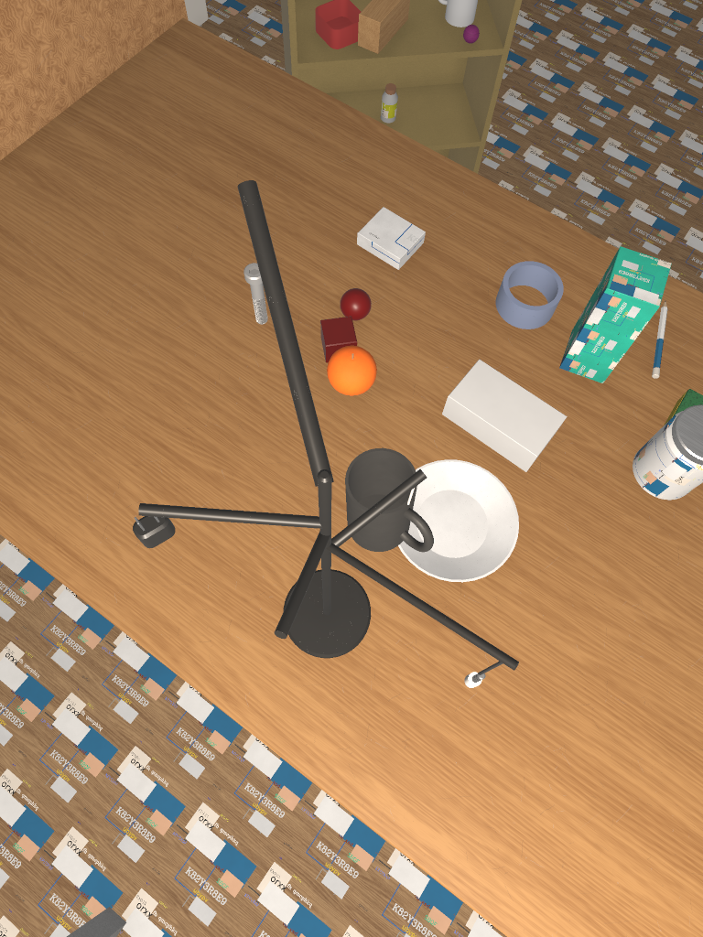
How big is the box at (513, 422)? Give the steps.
True size ≈ 14.5 cm
Opposite edges: (458, 384), (546, 444)
Size in pixels = √((546 - 458)² + (444 - 384)²) = 107 px
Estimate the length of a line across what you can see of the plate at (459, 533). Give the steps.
True size ≈ 16.6 cm
Opposite edges: (449, 580), (475, 465)
Size in pixels = √((475 - 449)² + (580 - 465)²) = 118 px
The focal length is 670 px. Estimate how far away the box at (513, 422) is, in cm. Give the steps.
Distance = focal length · true size / size in pixels = 670 · 14.5 / 107 = 90.8 cm
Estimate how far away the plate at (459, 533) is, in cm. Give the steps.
Distance = focal length · true size / size in pixels = 670 · 16.6 / 118 = 94.3 cm
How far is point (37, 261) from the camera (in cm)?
106.5
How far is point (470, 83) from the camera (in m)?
1.960
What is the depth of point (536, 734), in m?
0.812
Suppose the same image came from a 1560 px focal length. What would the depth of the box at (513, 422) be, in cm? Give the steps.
Distance = focal length · true size / size in pixels = 1560 · 14.5 / 107 = 211.4 cm
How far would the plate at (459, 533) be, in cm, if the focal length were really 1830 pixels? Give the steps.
Distance = focal length · true size / size in pixels = 1830 · 16.6 / 118 = 257.4 cm
